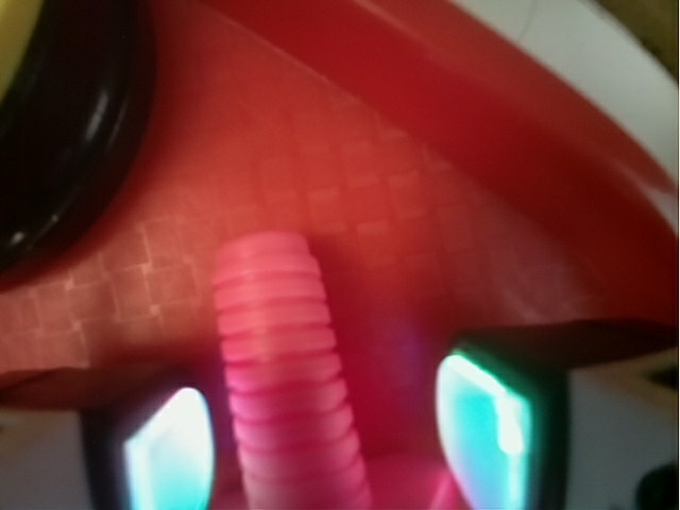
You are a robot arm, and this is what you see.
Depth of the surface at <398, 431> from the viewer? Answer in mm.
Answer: 69
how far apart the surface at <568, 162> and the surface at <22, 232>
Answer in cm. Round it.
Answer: 9
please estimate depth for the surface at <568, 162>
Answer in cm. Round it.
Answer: 6
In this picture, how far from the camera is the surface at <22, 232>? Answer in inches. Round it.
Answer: 2
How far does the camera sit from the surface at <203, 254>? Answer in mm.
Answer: 68
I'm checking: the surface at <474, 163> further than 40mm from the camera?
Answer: yes
